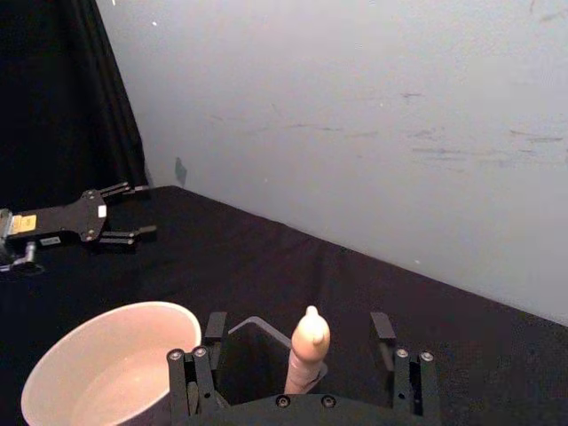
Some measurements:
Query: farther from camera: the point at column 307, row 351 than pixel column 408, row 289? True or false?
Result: False
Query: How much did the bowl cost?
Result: Can't tell from the photo.
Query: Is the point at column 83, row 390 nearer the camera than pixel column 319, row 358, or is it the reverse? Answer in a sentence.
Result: Pixel column 319, row 358 is nearer the lens.
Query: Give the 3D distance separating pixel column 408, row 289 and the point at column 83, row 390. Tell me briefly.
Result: Approximately 13.7 in.
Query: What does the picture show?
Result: A robot gripper's view of a black-covered table with a pale bowl, a dark tray and a light pinkish-tan object with a rounded, knobbed top, with another robot gripper at the left and a scuffed grey wall behind.
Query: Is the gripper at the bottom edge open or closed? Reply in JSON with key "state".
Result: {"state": "open"}
